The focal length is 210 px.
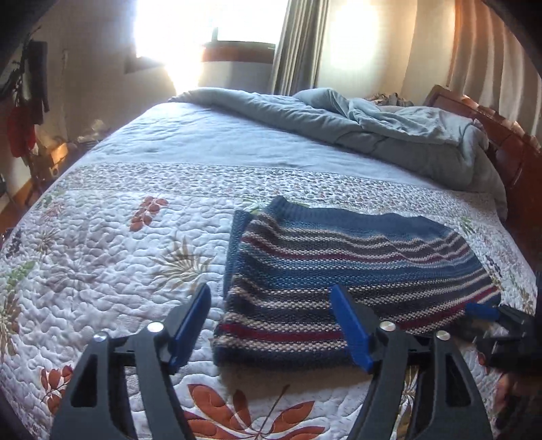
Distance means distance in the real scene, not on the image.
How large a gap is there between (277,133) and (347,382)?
0.846 m

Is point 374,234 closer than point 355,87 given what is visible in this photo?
Yes

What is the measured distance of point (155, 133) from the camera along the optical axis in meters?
0.668

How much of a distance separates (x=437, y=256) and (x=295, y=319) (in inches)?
11.22

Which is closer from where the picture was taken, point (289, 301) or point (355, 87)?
point (289, 301)

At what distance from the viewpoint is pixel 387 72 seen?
1352mm

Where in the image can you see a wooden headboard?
(501, 142)

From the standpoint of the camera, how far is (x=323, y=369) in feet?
0.553

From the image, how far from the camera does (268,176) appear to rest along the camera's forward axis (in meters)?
0.510

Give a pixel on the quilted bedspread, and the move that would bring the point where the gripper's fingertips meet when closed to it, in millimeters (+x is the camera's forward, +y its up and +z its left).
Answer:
(101, 257), offset (100, -4, 250)

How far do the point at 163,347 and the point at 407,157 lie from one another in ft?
2.971

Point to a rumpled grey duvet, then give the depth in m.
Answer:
(356, 132), 0.717 m

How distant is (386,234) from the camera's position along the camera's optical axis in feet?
1.063

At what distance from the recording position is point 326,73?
134.5 centimetres

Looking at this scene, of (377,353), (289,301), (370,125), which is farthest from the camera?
(370,125)

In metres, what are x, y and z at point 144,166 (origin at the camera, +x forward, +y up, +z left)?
(0.468, 0.173, 0.341)

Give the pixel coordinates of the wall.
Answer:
[84, 73]

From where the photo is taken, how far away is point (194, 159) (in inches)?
21.23

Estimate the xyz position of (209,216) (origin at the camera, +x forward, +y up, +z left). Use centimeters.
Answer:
(34.5, 2.4, 10.3)

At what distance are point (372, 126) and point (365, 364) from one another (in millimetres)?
864

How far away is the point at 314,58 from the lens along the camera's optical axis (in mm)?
1191
